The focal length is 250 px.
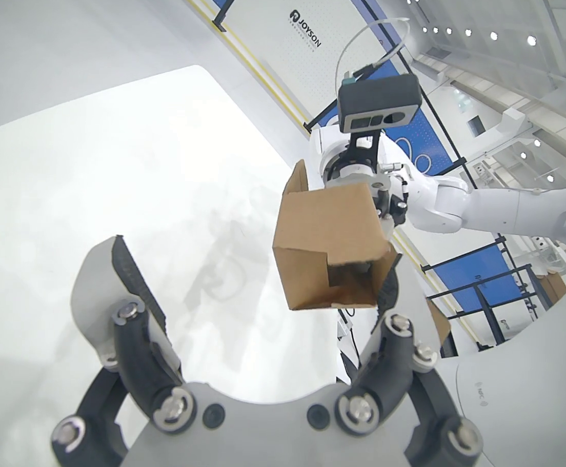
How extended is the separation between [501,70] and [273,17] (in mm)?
4561

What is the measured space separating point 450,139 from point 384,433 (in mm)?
3549

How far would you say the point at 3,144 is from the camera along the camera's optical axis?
21.2cm

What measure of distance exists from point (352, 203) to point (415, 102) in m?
0.099

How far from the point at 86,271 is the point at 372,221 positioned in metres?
0.172

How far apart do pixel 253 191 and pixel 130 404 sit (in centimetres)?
40.5

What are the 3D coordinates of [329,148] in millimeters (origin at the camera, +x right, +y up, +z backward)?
(64, 116, -345)

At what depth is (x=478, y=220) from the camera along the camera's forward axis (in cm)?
46.4

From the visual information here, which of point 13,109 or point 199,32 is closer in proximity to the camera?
point 13,109

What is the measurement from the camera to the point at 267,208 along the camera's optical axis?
533mm

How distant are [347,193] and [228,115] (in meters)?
0.476

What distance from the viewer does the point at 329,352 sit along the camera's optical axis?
18.79 inches

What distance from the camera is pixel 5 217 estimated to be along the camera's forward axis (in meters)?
0.192

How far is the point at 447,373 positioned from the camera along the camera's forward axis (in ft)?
1.516

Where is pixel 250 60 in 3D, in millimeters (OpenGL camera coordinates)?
(-349, 1891, -2679)

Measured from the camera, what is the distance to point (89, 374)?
7.52 inches

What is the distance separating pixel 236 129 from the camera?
0.581 metres

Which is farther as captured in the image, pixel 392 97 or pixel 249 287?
pixel 249 287

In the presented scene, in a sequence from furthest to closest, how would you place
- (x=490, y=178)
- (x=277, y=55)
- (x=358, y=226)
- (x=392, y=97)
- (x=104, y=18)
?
(x=490, y=178) > (x=277, y=55) > (x=104, y=18) > (x=392, y=97) > (x=358, y=226)

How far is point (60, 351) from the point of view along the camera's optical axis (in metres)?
0.183

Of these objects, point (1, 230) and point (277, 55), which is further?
point (277, 55)

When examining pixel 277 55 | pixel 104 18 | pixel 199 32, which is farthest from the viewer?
pixel 277 55

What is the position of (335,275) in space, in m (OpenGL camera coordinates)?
(0.047, -0.037, -0.221)
